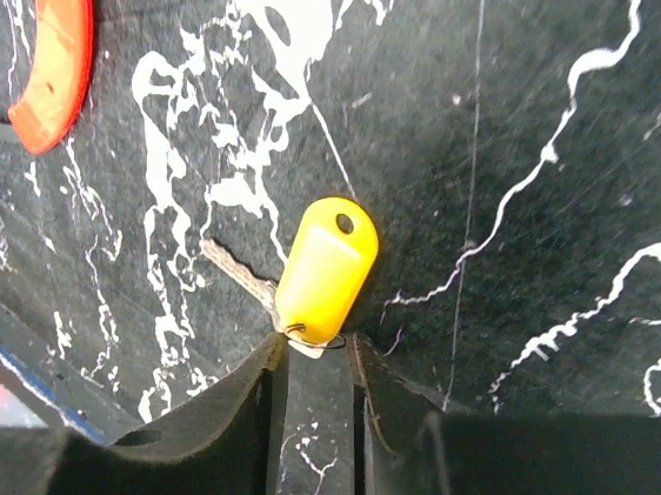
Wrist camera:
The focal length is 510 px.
Operator: What's the along-axis gap between the gripper tips and the yellow key at pixel 335,247? (in mm)
Robot: 6
Operator: How far to the side of the end effector does the yellow key at pixel 335,247 lie? (in mm) Count right as positive.
Robot: 6
